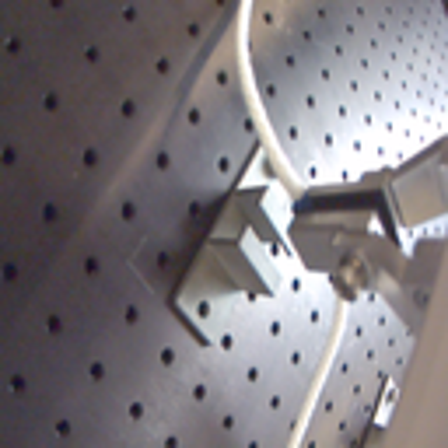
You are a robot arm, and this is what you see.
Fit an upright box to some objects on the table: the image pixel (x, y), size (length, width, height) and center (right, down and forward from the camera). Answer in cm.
- gray metal bracket: [236, 260], [7.9, 3.5, 2.9], [1.3, 0.9, 17.9] cm

